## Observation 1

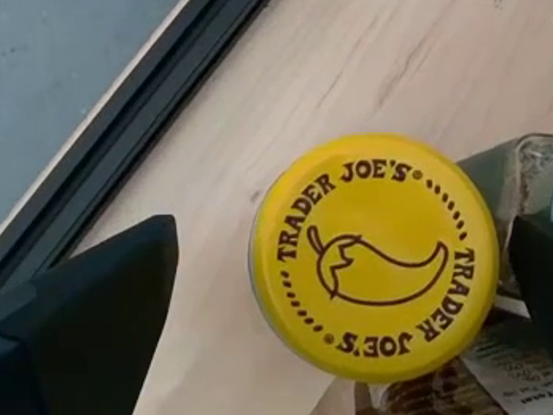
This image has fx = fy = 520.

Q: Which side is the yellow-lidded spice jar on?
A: right
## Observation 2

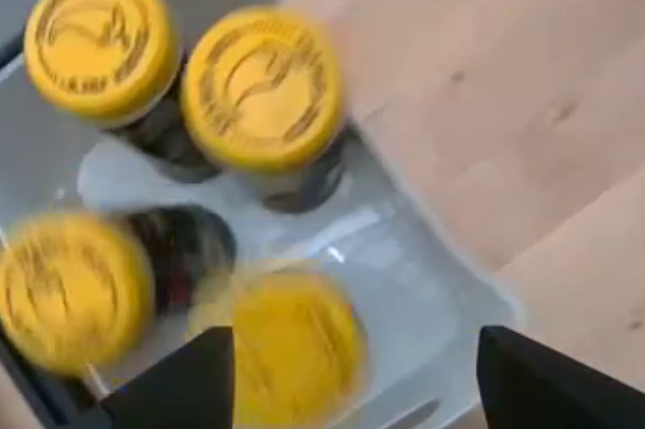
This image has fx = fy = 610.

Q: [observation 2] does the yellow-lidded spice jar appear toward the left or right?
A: left
